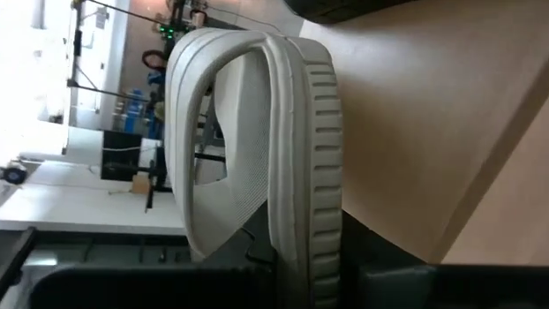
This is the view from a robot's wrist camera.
Prompt: Tell me: the point at 531,218 or the point at 89,229, which is nearer the camera?
Response: the point at 531,218

Prompt: Between the point at 245,45 and the point at 47,147, what's closest to the camera?
Response: the point at 245,45

Prompt: The point at 337,195 — depth?
Response: 0.2 feet

Prompt: How far is the point at 89,229 from the point at 531,218?
Response: 15.5 feet

